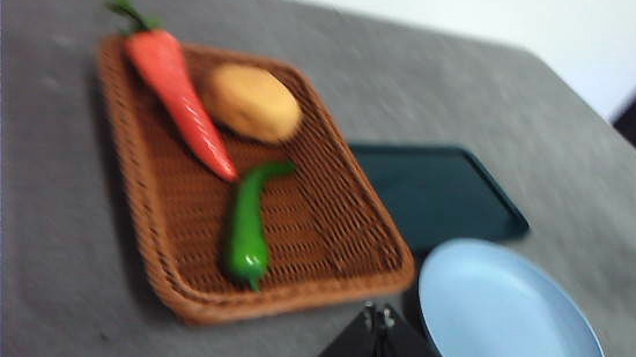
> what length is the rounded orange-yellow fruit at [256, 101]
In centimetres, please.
~9.5 centimetres.
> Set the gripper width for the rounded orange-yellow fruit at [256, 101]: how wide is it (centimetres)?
~6.3 centimetres.
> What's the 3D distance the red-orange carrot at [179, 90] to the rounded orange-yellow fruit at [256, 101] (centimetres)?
~6.5 centimetres.
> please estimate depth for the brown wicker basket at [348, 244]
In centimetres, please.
~44.5 centimetres.
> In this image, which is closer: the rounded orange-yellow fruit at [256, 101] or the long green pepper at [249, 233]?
The long green pepper.
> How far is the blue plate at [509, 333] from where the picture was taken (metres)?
~0.503 metres.
